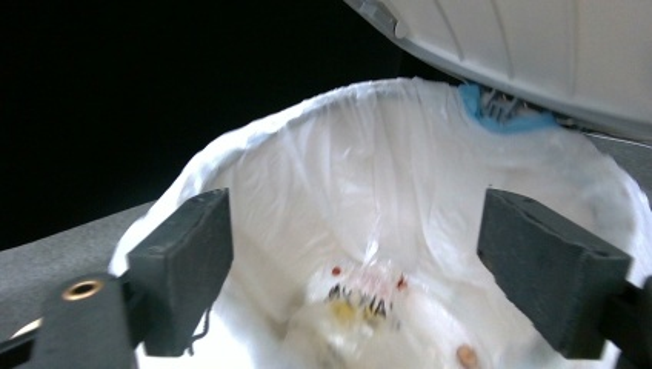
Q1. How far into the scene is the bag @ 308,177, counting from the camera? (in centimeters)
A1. 25.3 centimeters

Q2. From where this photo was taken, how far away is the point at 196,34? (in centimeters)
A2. 80.1 centimeters

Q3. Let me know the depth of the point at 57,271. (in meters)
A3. 1.170 meters

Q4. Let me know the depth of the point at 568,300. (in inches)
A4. 2.7 inches

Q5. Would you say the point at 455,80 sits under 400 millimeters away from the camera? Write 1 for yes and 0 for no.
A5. 1

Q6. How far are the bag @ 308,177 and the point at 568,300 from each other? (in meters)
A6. 0.198 meters

